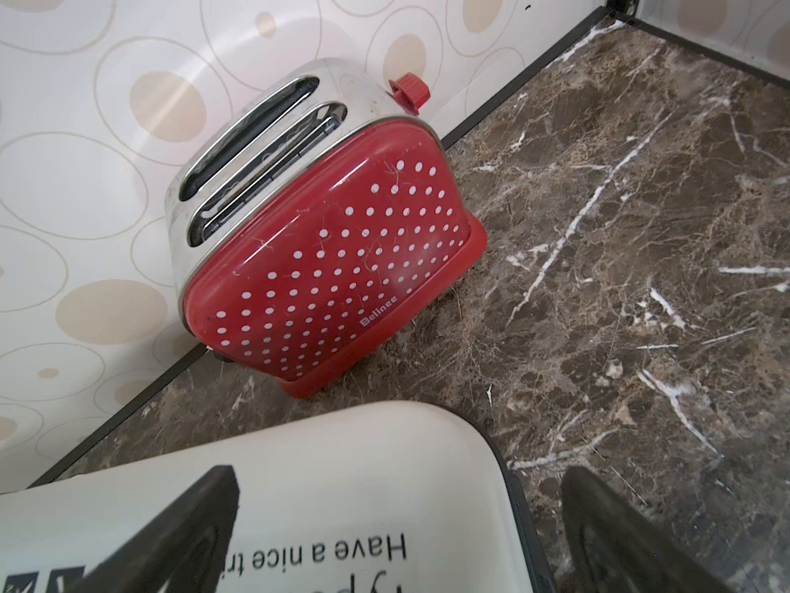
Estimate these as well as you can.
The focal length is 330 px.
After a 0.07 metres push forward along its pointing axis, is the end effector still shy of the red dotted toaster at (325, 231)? Yes.
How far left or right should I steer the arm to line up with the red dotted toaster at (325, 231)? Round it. 0.05 metres to the left.
